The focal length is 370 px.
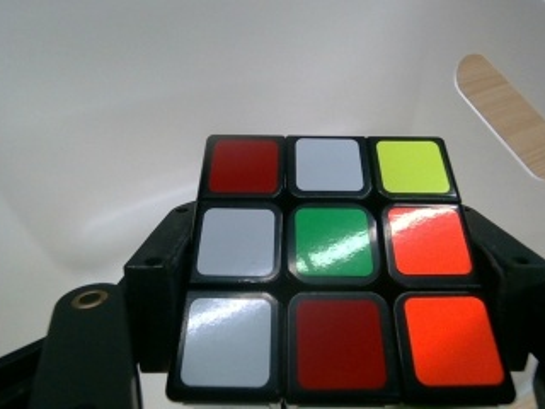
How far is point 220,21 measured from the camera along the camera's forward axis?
6.96 inches

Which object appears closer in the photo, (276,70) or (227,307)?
(227,307)

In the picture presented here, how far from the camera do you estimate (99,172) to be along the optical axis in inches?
8.49

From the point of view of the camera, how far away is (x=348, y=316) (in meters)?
0.07

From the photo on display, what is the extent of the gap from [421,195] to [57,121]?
171 mm

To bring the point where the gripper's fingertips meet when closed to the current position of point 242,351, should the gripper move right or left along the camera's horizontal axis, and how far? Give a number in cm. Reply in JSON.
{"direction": "left", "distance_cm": 1.8}

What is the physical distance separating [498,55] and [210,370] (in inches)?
8.07

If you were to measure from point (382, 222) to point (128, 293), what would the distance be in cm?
5.4

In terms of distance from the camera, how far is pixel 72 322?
0.06m

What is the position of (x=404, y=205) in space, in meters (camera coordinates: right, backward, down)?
(0.030, -0.082, 0.000)

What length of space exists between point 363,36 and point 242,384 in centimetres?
20.9

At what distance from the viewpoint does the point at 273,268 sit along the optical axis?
75 millimetres

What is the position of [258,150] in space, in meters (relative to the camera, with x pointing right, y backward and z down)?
(-0.004, -0.092, -0.013)

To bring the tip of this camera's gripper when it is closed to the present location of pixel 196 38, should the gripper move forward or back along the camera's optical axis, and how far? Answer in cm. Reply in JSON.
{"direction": "forward", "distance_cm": 6.5}

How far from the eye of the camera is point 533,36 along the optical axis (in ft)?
0.55

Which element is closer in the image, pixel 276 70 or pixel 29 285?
pixel 29 285

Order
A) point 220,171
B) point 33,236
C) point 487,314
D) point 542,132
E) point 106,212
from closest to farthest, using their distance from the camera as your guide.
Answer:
point 487,314 < point 220,171 < point 33,236 < point 106,212 < point 542,132

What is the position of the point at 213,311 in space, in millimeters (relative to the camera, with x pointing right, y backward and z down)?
(-11, -71, 20)

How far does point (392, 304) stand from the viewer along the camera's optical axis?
7.1 centimetres

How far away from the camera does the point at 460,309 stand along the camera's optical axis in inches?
2.69

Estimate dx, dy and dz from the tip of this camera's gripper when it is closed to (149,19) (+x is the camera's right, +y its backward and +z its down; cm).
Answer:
(-6.7, -4.9, -8.8)

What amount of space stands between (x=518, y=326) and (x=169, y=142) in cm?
20.0

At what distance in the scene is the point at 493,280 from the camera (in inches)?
2.76

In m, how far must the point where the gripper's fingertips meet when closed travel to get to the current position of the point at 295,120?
0.15

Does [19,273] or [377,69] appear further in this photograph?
[377,69]

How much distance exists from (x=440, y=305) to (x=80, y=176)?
20.0 cm

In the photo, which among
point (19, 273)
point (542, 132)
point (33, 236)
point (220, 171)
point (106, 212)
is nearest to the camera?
point (220, 171)
